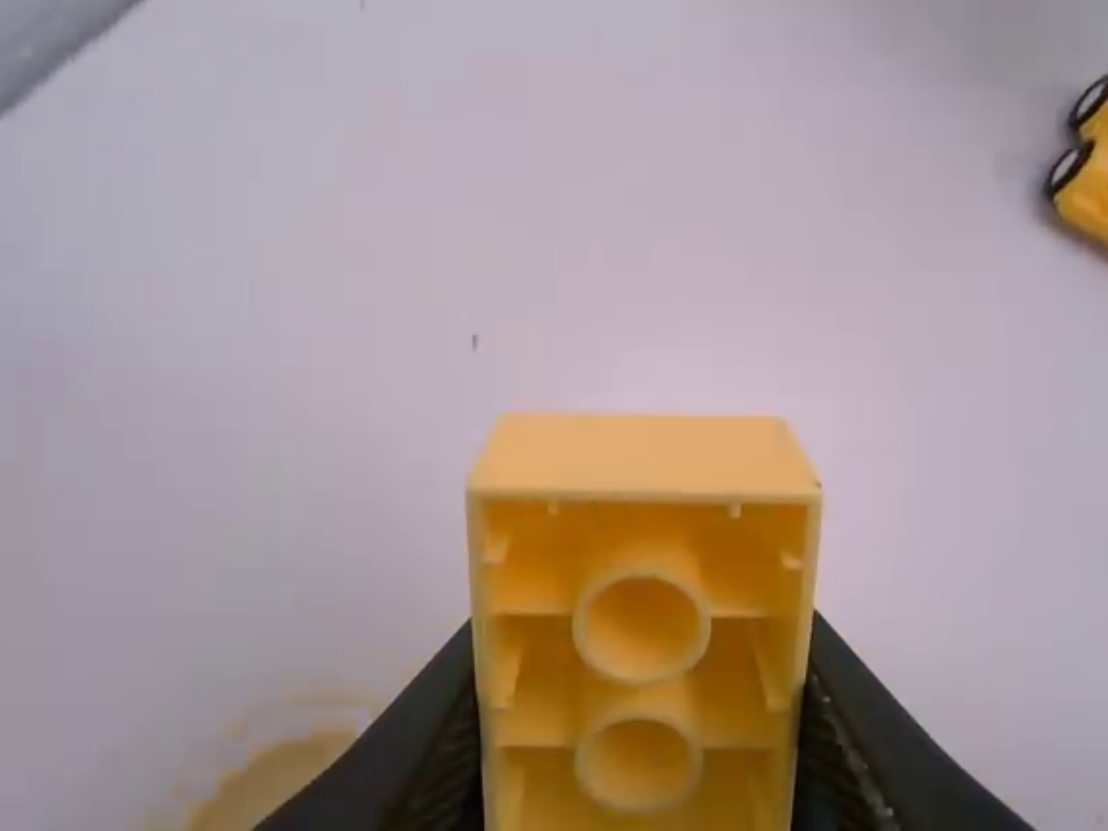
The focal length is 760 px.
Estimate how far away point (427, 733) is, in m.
0.063
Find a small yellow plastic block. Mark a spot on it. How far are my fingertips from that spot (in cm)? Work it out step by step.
Where the fingertips would meet: at (640, 647), depth: about 9.5 cm
Small yellow plastic block: at (644, 549), depth: about 7.1 cm
Ahead = object depth - fingertip depth = 7.1 - 9.5 = -2.4 cm
Right of the fingertips: about 0.0 cm
Down from the fingertips: about -1.8 cm
Total distance = sqrt(ahead^2 + right^2 + down^2) = sqrt((-2.4)^2 + 0.0^2 + (-1.8)^2) = 3.0 cm
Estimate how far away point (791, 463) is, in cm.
7.4
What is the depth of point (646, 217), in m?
0.297
